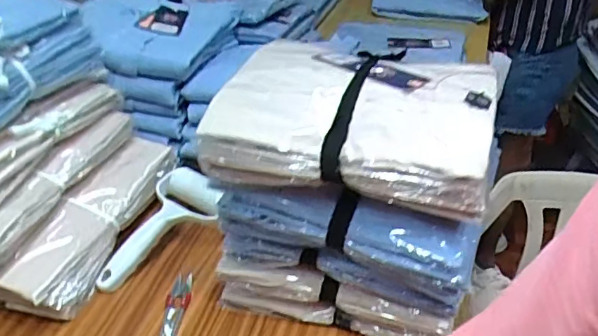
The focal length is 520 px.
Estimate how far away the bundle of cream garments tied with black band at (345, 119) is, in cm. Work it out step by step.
Endpoints: (199, 123), (491, 159)
True span ≈ 28.5 cm
Span in the image = √((491 − 199)² + (159 − 123)²) = 294 px
Distance from the camera = focal length × true span ÷ span in the image = 520 × 28.5 ÷ 294 = 50.4 cm
